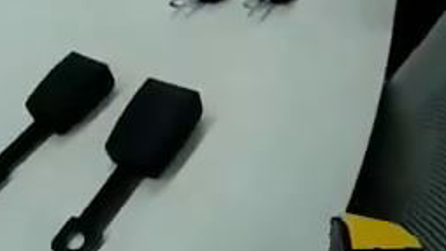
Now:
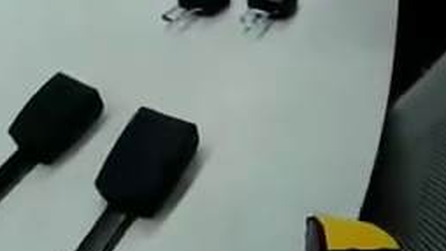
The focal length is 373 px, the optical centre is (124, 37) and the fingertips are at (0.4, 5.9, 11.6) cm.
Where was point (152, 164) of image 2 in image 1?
[159, 129]
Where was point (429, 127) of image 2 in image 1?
[424, 98]
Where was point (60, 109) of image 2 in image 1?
[73, 84]
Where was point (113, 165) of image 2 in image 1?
[121, 132]
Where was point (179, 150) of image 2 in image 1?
[184, 115]
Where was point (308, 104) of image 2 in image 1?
[307, 78]
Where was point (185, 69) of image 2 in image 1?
[191, 48]
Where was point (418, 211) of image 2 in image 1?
[416, 173]
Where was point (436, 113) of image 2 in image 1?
[430, 84]
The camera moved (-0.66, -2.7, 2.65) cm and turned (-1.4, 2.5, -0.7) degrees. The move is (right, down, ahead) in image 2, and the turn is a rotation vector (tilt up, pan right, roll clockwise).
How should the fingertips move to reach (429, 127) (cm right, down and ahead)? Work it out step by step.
Same point in image 1: (424, 98)
Lens distortion: too large to triangulate
Depth by eye ≈ 20.7 cm
Right of the camera ≈ 23.2 cm
Down from the camera ≈ 6.8 cm
Offset = (right, down, depth) - fingertips = (23.2, 6.8, 20.7) - (0.4, 5.9, 11.6) = (22.8, 0.9, 9.1) cm
Between the fingers? no
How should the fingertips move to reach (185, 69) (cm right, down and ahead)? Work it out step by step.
Same point in image 1: (191, 48)
Lens distortion: small
Without the rotation = (191, 48) rotated by (1.4, -2.5, 0.7) degrees = (174, 40)
Disparity in y = 40 - 69 = -29 px
Pixels from centre = 40 - 37 = 3 px
Depth = (focal length · move down - pixels from centre · move ahead) / disparity = (373 · (-2.7) - 3 · 2.65) / (-29) = (-1007.1 - 7.95) / (-29) = -1015.05 / (-29) = 35.0 cm
Right of the camera = (x - centre x) · depth / focal length = (185 - 124) · 35.0 / 373 = 5.7 cm
Down from the camera = (y - centre y) · depth / focal length = (69 - 37) · 35.0 / 373 = 3.0 cm
Offset = (right, down, depth) - fingertips = (5.7, 3.0, 35.0) - (0.4, 5.9, 11.6) = (5.3, -2.9, 23.4) cm
Between the fingers? no
